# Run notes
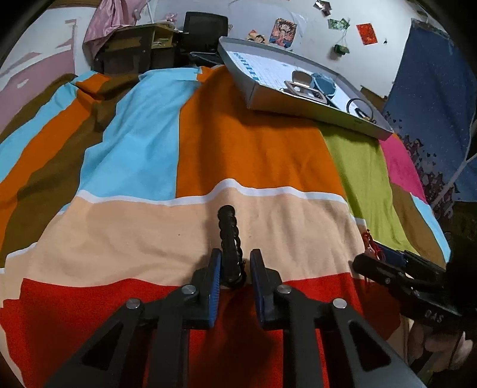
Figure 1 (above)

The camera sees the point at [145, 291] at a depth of 9.1 centimetres.
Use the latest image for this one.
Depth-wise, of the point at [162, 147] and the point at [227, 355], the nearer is the point at [227, 355].
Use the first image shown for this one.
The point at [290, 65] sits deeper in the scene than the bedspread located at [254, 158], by 14.3 centimetres.
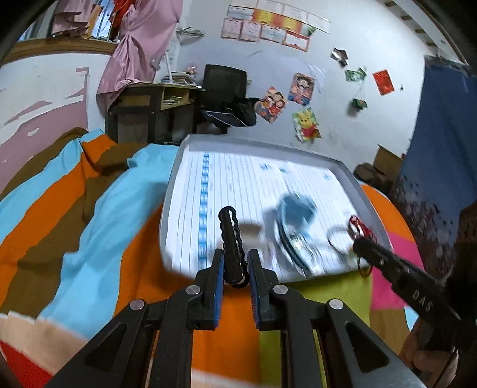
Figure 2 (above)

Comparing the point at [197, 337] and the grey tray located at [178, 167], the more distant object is the grey tray located at [178, 167].
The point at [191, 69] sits 149.7 centimetres from the camera.
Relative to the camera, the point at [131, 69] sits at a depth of 71.7 centimetres.
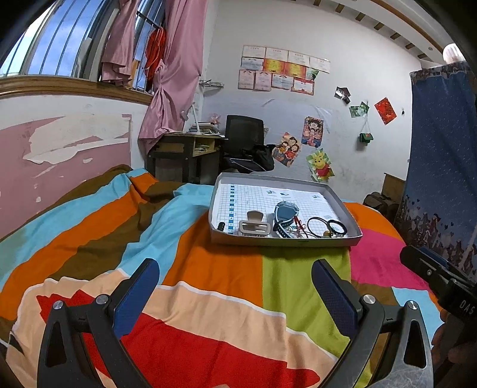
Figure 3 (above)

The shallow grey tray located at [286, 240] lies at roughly 33.4 centimetres from the camera.
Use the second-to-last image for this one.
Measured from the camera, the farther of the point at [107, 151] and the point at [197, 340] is the point at [107, 151].
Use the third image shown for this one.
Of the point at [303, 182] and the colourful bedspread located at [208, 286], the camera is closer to the colourful bedspread located at [208, 286].
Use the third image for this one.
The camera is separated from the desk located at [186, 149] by 111.5 centimetres.
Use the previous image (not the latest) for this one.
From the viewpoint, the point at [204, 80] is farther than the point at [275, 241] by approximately 116.0 centimetres.
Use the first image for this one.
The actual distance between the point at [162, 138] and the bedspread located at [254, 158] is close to 11.0 centimetres.
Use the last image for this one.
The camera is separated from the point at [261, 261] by 33.2 centimetres.
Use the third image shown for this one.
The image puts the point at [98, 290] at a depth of 22.6 centimetres.
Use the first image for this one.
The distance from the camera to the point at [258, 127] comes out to 19.5 centimetres.
